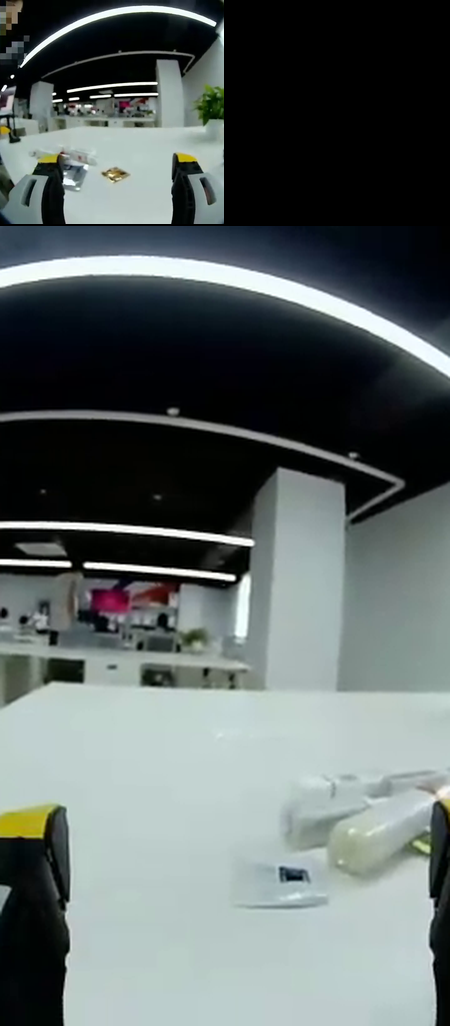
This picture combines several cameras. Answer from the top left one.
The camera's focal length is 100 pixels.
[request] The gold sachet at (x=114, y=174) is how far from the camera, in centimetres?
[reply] 24.4 cm
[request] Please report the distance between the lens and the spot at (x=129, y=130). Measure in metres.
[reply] 0.955 m
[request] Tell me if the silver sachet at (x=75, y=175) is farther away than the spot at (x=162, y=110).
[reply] no
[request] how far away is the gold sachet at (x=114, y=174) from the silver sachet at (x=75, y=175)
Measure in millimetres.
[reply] 114 mm
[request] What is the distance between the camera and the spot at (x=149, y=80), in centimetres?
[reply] 436.2 cm
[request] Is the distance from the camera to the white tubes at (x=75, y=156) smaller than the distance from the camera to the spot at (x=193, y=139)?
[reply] yes
